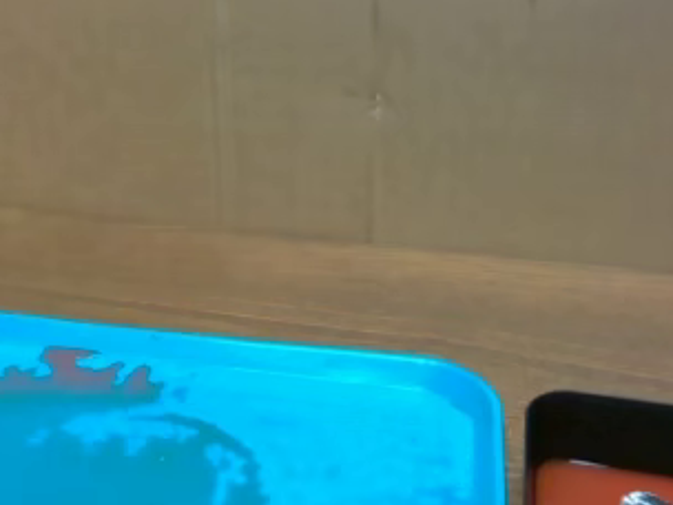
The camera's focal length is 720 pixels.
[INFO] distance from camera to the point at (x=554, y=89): 57.3 cm
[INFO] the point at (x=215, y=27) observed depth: 62.8 cm
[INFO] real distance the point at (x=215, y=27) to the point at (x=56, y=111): 20.0 cm
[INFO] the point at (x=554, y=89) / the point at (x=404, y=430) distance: 30.8 cm
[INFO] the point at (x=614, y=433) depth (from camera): 36.8 cm
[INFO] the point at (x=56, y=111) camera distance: 70.4 cm
